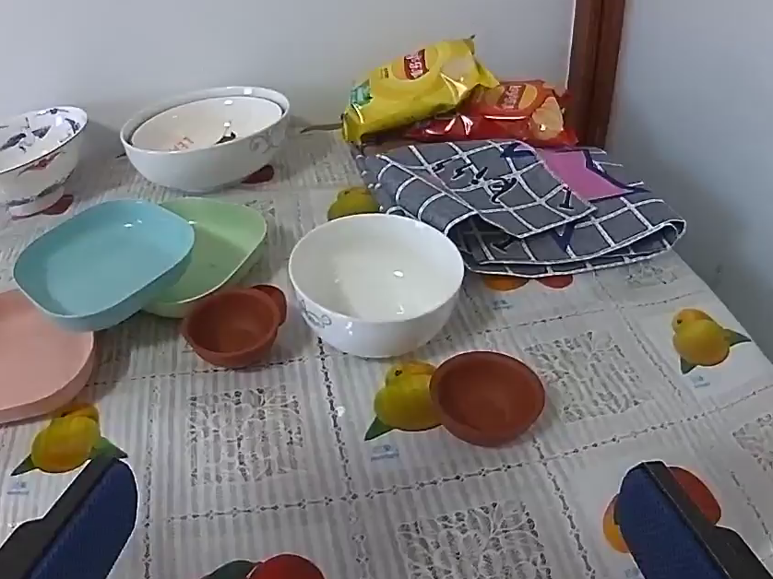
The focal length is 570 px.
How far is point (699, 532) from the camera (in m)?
0.078
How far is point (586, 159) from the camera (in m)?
0.559
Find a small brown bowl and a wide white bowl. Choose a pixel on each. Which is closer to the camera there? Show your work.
Small brown bowl: at (487, 398), depth ~ 36.7 cm
Wide white bowl: at (241, 120), depth ~ 66.8 cm
Comparison: 36.7 < 66.8
Closer to the camera: small brown bowl
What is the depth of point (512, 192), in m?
0.534
